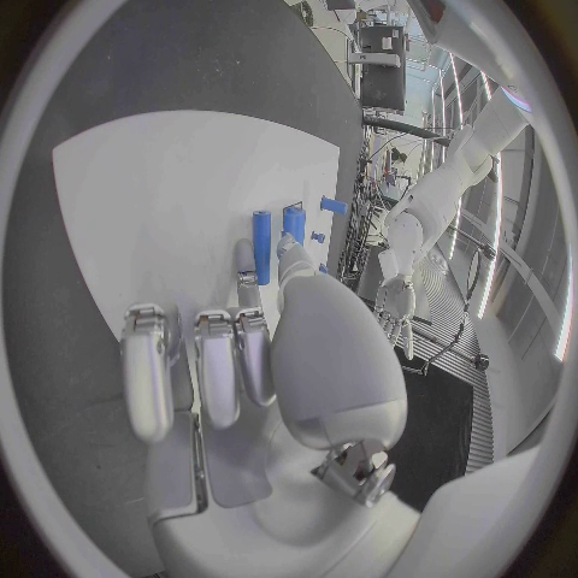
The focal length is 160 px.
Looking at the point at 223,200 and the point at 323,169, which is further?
the point at 323,169

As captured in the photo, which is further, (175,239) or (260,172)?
(260,172)

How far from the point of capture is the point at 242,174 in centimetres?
11.4

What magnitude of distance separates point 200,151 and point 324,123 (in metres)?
0.233

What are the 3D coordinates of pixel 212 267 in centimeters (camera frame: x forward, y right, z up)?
(11.8, -5.4, 1.3)

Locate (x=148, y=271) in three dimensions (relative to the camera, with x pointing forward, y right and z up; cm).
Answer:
(7.7, -7.9, 0.8)

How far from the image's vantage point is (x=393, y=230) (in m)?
0.284

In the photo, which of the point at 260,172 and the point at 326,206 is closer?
the point at 260,172

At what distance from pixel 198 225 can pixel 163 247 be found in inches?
1.02

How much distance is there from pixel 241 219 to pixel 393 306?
1.187 ft

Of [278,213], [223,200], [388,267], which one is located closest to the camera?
[223,200]

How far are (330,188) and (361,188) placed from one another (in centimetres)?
39.5

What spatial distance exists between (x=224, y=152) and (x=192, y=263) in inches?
2.62

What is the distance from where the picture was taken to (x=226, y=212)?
11.3 cm

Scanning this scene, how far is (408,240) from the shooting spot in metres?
0.265

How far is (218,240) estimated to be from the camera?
114 millimetres

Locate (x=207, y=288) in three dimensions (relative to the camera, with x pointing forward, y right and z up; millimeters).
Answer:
(119, -59, 0)

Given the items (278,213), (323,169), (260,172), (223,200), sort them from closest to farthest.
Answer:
(223,200), (260,172), (278,213), (323,169)

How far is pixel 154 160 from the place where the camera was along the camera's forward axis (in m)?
0.061

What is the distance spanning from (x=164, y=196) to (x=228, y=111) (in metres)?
0.068

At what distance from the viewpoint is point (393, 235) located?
28.5 cm

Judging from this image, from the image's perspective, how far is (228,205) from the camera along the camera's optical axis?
4.41 inches

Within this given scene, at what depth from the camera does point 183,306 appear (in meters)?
0.104
